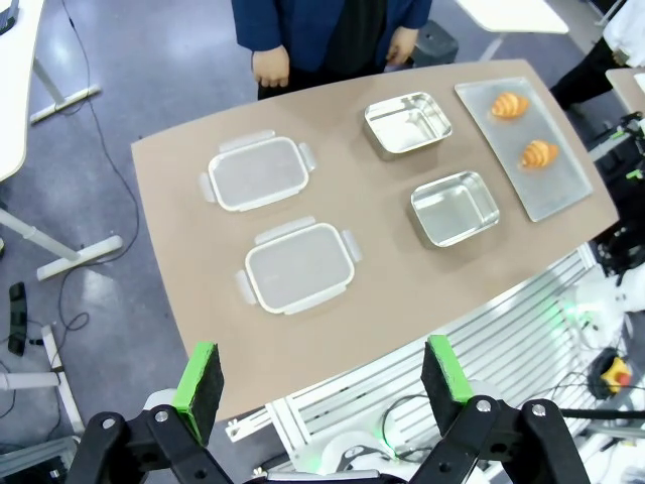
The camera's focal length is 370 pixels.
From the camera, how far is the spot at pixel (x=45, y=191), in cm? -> Close to 150.8 cm.
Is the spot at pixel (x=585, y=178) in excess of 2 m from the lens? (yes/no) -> No.
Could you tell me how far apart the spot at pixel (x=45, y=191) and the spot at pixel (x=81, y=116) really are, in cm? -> Straight line: 46.7 cm.
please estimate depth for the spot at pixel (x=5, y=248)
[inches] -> Its depth is about 55.2 in.
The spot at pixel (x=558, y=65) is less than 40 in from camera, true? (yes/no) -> No.
